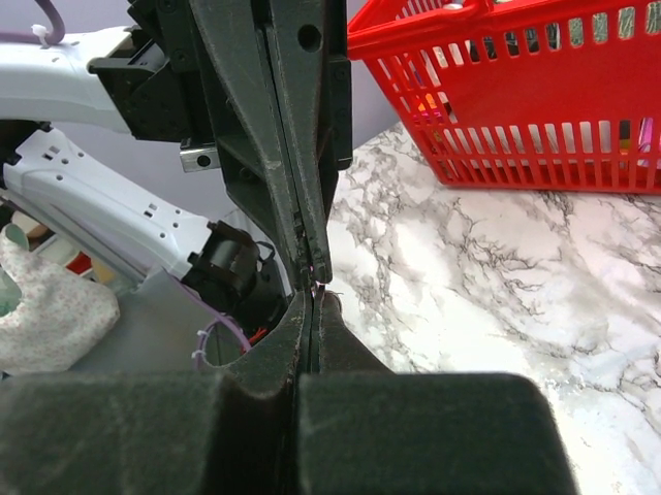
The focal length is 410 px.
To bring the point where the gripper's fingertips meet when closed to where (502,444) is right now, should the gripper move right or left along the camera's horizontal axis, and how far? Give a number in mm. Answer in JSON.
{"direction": "right", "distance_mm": 19}

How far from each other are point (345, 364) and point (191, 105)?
0.471ft

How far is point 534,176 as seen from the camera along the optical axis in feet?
1.470

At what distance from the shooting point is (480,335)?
1.308ft

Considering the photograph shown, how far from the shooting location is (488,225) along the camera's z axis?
480 mm

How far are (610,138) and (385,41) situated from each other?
0.222m

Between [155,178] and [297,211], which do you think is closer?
[297,211]

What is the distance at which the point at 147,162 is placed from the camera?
2.218 feet

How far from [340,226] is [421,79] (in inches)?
9.85

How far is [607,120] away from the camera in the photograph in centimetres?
34.8

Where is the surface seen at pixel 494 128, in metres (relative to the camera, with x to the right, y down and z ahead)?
(0.165, -0.125, 0.414)

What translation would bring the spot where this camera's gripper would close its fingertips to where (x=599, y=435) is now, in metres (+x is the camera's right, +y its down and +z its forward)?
(0.208, 0.122, 0.155)

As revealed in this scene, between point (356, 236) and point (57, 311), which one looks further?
point (57, 311)

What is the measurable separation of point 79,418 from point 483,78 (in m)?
0.410

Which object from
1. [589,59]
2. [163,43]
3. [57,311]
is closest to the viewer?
[163,43]

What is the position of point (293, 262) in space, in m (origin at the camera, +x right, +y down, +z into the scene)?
(-0.012, 0.004, 0.127)

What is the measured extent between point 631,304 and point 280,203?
0.363 meters

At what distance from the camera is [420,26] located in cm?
34.3

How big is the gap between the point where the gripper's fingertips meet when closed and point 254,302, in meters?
0.371

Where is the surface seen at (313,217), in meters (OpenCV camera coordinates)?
(-0.006, -0.010, 0.128)

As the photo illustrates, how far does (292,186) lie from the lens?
129 mm

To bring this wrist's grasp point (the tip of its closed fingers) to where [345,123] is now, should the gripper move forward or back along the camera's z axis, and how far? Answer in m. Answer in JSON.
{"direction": "forward", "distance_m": 0.034}

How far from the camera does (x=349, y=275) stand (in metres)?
0.534

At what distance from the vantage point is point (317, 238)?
0.127 metres

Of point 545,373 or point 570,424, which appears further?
point 545,373

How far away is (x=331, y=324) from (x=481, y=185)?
44.8 centimetres

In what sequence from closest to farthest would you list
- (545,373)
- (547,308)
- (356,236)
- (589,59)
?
(589,59)
(545,373)
(547,308)
(356,236)
